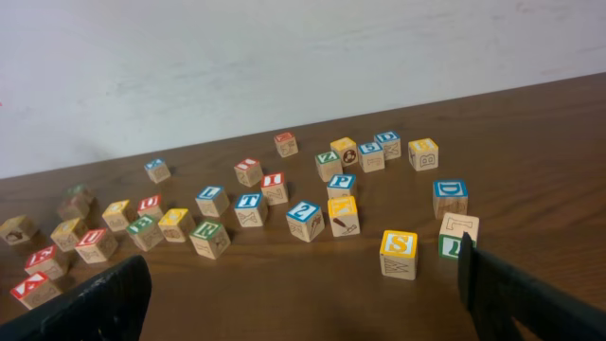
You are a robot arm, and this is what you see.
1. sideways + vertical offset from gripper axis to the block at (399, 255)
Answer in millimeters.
85 to the right and 107 down
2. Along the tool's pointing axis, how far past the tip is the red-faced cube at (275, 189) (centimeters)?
28.4
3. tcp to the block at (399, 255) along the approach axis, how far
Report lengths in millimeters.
140
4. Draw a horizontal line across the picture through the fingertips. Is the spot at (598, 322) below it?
yes
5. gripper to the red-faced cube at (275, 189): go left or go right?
left
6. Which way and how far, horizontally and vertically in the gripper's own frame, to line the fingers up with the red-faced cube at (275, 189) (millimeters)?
35 to the left and 121 down
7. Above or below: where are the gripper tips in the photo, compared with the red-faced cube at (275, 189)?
below
